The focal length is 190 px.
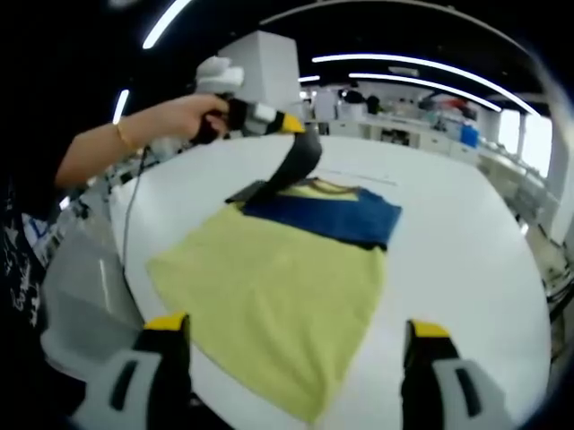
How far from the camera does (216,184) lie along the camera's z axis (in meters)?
0.58

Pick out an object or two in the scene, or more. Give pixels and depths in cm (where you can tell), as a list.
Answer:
- yellow T-shirt (269,300): 22.1 cm
- large white table (466,251)

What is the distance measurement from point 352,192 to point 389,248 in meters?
0.19

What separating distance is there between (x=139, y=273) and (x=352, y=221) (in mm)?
422

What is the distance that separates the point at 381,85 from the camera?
420.2 cm

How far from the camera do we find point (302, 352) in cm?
16.4

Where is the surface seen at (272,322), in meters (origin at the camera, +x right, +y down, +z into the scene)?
(-0.024, 0.101, 0.197)

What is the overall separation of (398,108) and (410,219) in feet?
19.25

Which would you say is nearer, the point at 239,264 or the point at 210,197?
the point at 239,264

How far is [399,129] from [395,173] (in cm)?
201.8

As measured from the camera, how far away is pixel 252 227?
0.35 metres

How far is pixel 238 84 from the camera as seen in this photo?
0.20m

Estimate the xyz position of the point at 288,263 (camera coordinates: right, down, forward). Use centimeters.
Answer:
(-0.7, 4.4, 26.7)

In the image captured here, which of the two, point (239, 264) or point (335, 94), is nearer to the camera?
point (239, 264)

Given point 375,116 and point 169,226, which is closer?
point 169,226

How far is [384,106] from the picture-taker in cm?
414.4

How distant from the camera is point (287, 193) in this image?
1.425 ft

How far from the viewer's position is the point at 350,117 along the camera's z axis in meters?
2.04
